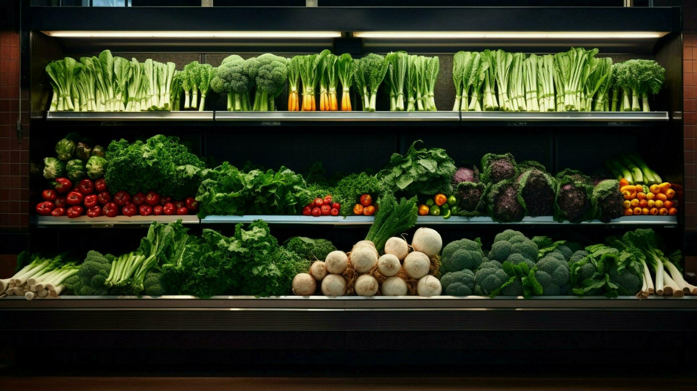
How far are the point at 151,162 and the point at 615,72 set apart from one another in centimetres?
408

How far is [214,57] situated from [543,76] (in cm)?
315

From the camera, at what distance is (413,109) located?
428 cm

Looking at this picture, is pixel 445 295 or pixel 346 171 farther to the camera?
pixel 346 171

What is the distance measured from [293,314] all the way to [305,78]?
6.74ft

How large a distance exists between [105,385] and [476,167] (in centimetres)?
356

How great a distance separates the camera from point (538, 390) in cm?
354

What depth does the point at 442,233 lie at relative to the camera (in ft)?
15.3

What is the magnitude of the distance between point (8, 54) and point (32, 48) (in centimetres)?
32

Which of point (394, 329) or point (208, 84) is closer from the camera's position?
point (394, 329)

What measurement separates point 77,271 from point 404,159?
9.63 ft

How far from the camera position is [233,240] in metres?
3.69

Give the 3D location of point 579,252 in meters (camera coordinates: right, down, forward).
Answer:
(1.96, 0.48, 4.02)

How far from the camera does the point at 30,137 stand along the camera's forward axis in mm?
4000

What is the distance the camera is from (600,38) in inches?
173

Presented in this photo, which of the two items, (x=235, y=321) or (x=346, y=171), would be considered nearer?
(x=235, y=321)

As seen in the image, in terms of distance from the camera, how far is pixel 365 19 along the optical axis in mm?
3994

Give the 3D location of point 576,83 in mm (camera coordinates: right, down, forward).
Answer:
(2018, -995, 4199)

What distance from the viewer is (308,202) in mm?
4004

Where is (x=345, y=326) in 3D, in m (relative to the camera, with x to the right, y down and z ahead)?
(-0.02, 1.00, 3.60)

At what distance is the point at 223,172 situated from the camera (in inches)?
159
